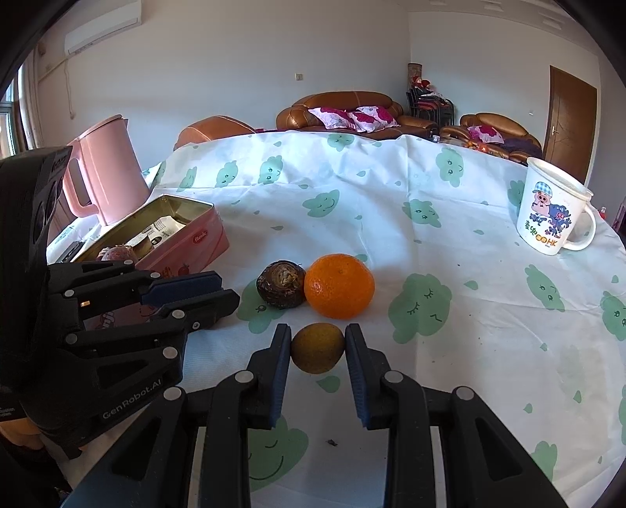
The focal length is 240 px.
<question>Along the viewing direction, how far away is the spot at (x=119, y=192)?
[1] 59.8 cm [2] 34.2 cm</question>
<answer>[2]</answer>
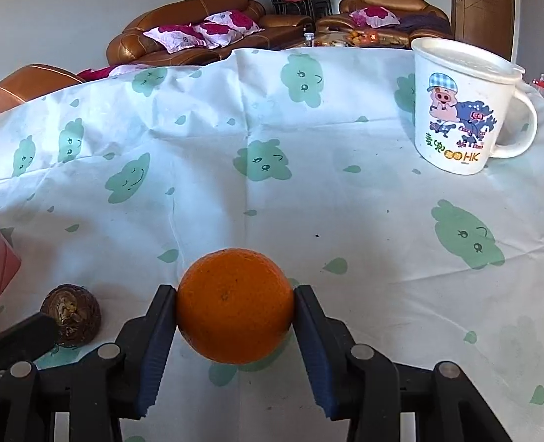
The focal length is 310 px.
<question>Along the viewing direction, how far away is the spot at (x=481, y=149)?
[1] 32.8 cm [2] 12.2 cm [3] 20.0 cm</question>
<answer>[3]</answer>
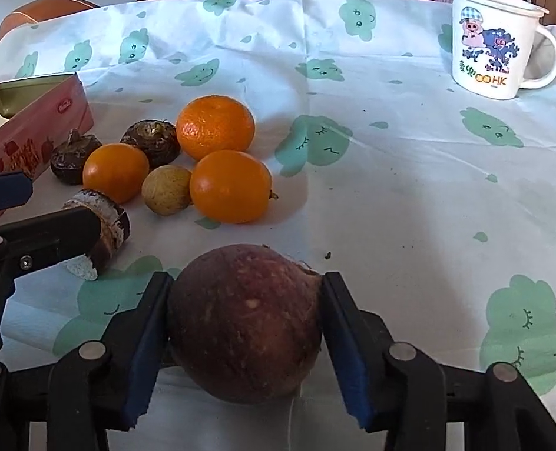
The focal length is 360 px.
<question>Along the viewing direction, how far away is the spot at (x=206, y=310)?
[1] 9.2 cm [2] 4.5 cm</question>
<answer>[1]</answer>
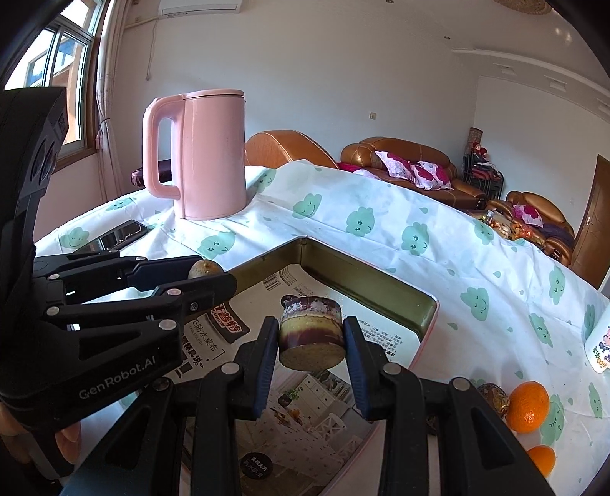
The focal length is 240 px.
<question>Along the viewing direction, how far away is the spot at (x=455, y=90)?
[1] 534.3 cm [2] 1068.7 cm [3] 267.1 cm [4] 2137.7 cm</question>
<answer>[3]</answer>
